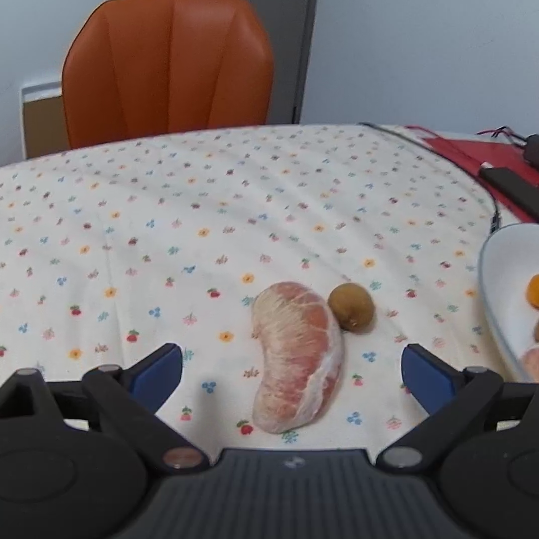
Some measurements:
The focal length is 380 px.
**In a top-to-bottom list of what's in the photo, would the orange chair at pixel x=170, y=69 be placed ahead of the peeled pomelo segment at pixel x=298, y=356?**
yes

**Shove the small brown kiwi at pixel x=351, y=307 away from the orange chair at pixel x=170, y=69: does it go left or right in this picture?**
right

**An arrow in the image starts at the orange chair at pixel x=170, y=69 and ends at the small brown kiwi at pixel x=351, y=307. Ignoring vertical movement, which way does it point, right or left?**
right

**Suppose a person claims the orange chair at pixel x=170, y=69 is farther from the lens than the small brown kiwi at pixel x=351, y=307. Is that person right or wrong?**
right

**If a radar at the camera scanned the scene, which of the small brown kiwi at pixel x=351, y=307 or the orange chair at pixel x=170, y=69 would give the shorter echo delay?**
the small brown kiwi

